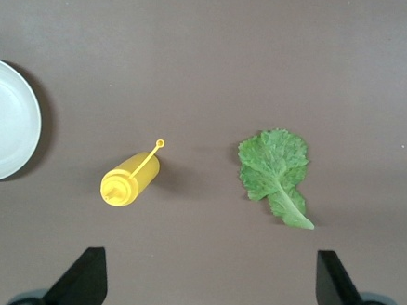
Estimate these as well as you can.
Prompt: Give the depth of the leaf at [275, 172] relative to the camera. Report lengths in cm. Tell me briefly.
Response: 56.5 cm from the camera.

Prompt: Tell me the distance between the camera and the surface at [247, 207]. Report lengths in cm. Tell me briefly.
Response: Somewhere near 60.4 cm.

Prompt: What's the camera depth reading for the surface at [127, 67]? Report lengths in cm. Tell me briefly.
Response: Approximately 57.7 cm.

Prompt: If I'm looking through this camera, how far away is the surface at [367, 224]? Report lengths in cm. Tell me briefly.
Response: 59.2 cm or so.

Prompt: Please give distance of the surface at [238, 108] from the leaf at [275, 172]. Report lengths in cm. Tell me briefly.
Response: 11.8 cm or so.

